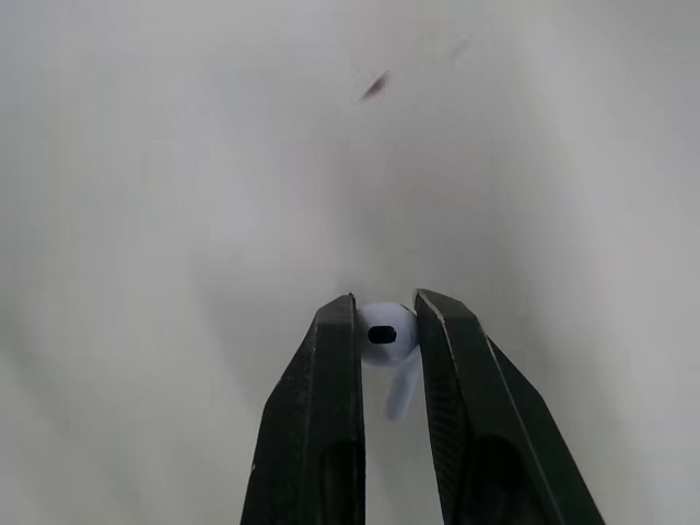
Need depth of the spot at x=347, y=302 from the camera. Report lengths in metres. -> Roughly 0.090 metres
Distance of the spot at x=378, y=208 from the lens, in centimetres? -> Roughly 11.7 centimetres
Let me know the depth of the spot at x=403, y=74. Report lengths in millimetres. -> Roughly 113 millimetres
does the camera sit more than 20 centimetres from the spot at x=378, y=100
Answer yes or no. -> No
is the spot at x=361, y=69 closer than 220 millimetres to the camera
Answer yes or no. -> Yes
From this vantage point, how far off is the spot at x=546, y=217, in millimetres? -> Roughly 119 millimetres
